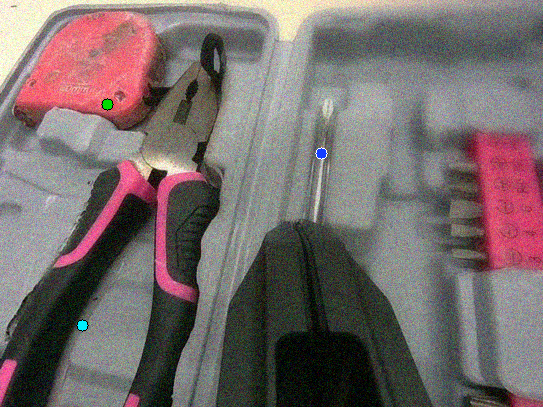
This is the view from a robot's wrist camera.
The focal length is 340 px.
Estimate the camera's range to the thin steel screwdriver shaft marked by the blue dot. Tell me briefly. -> Its depth is about 11.7 centimeters.
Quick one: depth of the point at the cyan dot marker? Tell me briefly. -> It's 10.8 centimeters away.
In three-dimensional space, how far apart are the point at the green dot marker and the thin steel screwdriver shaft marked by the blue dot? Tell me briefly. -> Close to 9.2 centimeters.
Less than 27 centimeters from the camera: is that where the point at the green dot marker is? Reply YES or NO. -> YES
